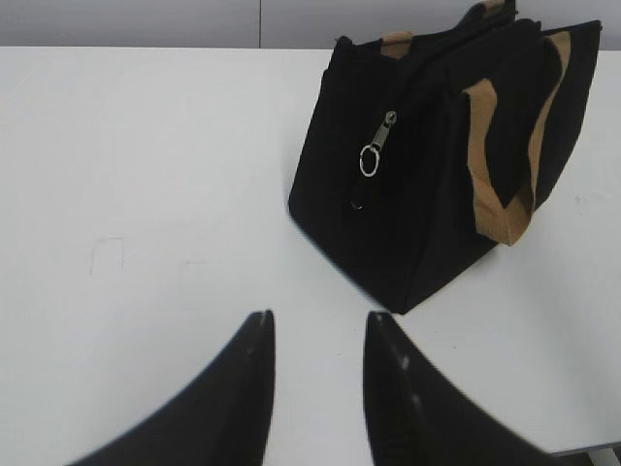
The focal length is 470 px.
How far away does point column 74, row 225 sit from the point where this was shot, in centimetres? 45.4 centimetres
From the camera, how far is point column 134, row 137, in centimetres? 54.1 centimetres
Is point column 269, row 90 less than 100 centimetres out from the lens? yes
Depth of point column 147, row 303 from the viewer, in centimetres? 40.2 centimetres
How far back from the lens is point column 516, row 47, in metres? 0.302 metres
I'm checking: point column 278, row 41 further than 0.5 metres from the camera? yes
